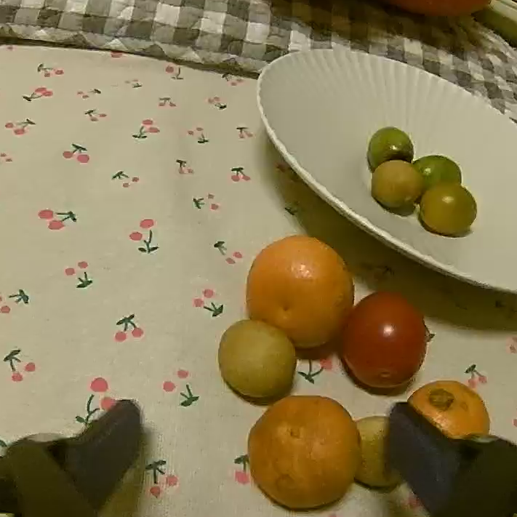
the orange at <299, 289> depth estimate: 19.5 centimeters
the yellowish-brown round fruit at <255, 354> width (real): 2.8 centimeters
breadth of the orange at <299, 289>: 4.0 centimeters
the red tomato distance from viewpoint: 20.0 centimeters
